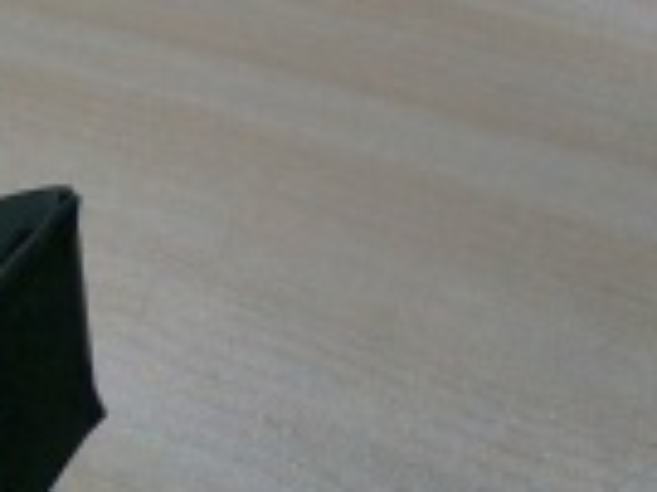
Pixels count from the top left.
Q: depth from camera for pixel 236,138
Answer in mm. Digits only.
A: 160
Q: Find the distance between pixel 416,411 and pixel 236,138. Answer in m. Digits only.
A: 0.053
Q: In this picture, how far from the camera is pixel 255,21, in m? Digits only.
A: 0.173
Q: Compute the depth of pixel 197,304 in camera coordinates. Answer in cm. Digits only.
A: 14.5
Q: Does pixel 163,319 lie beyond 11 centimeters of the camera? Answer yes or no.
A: Yes
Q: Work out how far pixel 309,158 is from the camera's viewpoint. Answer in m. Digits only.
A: 0.155
